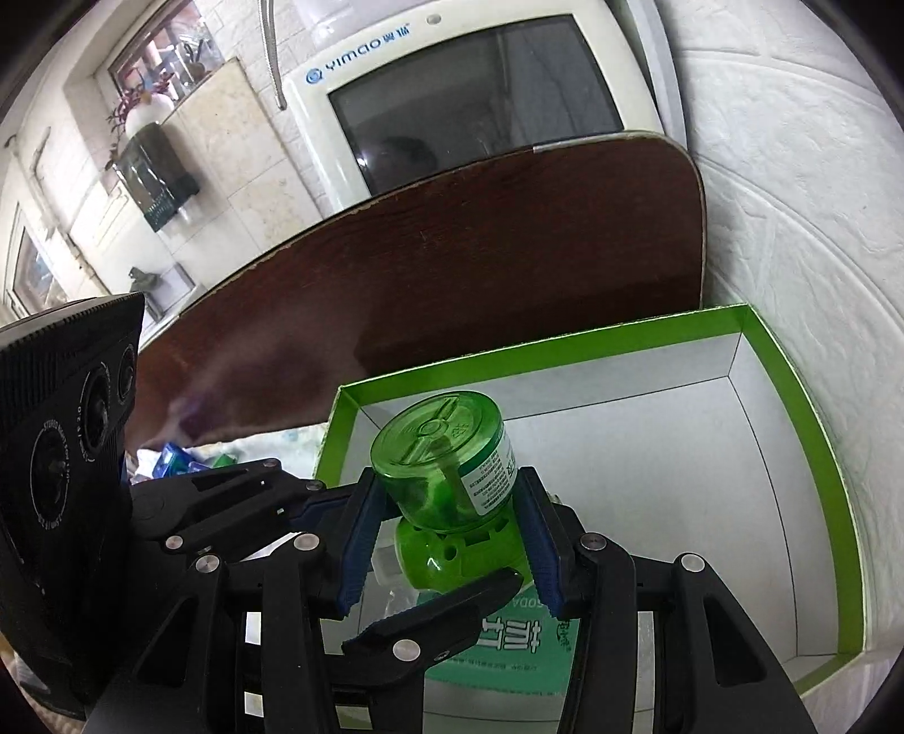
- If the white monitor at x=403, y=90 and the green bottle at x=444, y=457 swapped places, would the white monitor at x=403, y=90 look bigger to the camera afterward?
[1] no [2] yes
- [2] yes
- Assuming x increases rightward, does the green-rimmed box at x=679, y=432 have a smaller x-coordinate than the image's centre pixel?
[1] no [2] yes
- [1] no
